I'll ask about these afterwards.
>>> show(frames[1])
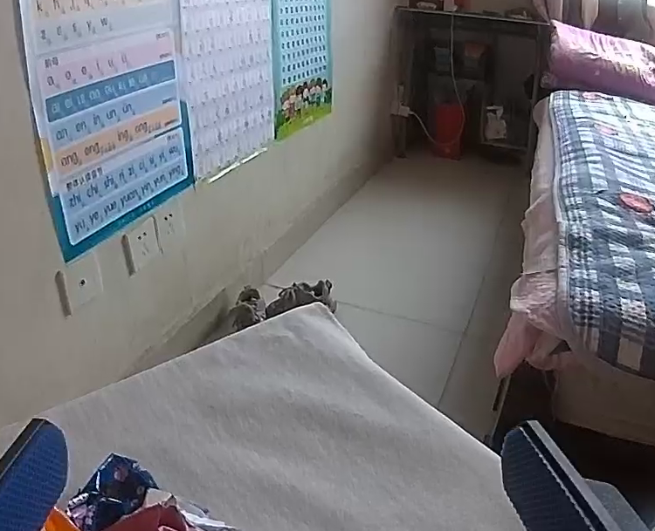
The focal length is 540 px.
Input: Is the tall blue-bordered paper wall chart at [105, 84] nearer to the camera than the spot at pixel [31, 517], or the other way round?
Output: The spot at pixel [31, 517].
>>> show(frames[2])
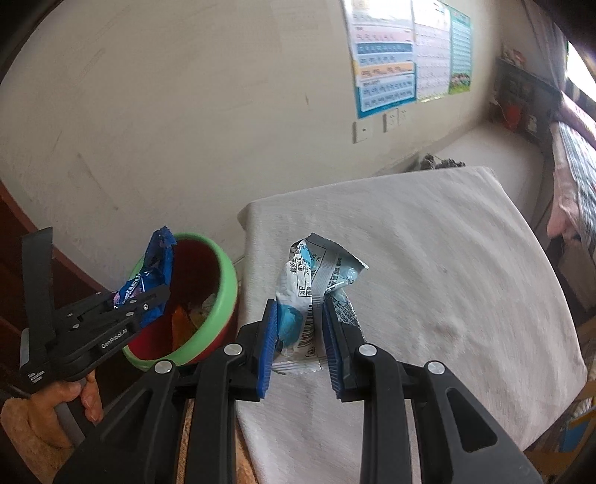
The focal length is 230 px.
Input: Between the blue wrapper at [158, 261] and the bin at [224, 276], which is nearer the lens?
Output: The blue wrapper.
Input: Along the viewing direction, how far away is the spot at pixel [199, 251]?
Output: 39.4 cm.
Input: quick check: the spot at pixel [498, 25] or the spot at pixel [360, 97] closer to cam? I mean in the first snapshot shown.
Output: The spot at pixel [360, 97].
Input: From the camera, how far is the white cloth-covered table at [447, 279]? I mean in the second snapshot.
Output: 27.0 cm.
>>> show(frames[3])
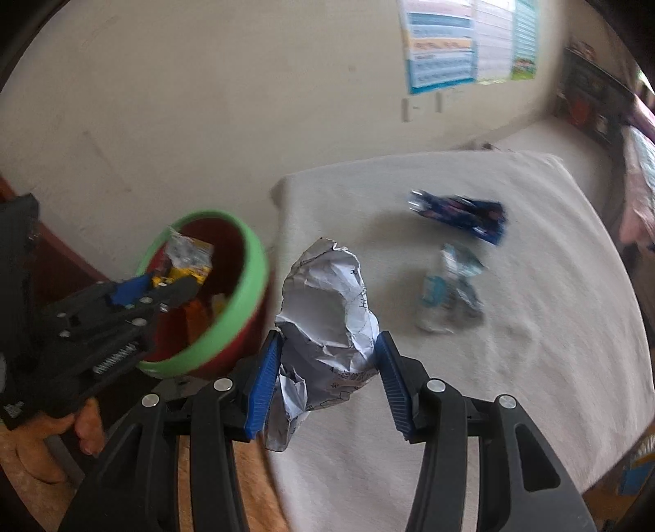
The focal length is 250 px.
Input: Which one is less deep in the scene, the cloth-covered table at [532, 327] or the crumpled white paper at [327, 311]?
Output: The crumpled white paper.
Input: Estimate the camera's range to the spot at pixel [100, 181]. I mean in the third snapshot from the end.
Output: 89.3 cm.
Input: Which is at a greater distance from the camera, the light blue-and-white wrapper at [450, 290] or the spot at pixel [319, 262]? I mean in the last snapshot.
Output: The light blue-and-white wrapper at [450, 290].
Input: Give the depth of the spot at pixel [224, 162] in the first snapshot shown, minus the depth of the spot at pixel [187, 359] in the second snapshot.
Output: 101.8 cm.
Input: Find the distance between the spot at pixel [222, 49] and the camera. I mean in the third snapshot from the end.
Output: 114.8 cm.
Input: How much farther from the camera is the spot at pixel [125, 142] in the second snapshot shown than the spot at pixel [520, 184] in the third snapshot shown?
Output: 6.6 cm.
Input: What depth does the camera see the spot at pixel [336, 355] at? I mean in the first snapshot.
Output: 57.0 cm.
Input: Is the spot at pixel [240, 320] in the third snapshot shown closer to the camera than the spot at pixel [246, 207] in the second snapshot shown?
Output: Yes.
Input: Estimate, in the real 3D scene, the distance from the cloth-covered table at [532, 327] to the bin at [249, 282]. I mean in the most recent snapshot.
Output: 31.0 cm.
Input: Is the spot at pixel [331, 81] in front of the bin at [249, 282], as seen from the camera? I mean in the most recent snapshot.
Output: No.
